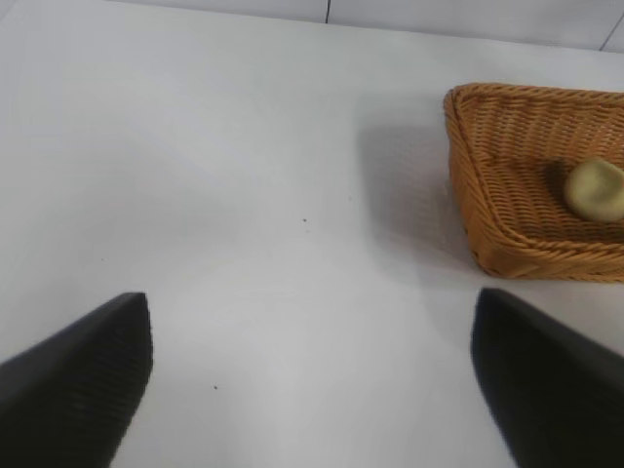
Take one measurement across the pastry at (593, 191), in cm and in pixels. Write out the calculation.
Actual span ~ 5.9 cm
Endpoints: (593, 157), (593, 220)
Apparent span = 220 - 157 = 63 px
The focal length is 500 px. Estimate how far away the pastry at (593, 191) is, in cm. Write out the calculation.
Depth = focal length * actual span / apparent span = 500 * 5.9 / 63 = 46.8 cm
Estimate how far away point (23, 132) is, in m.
0.484
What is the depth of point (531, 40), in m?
0.697
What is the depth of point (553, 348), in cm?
9.0
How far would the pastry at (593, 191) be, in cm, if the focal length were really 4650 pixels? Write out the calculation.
Depth = focal length * actual span / apparent span = 4650 * 5.9 / 63 = 435.5 cm
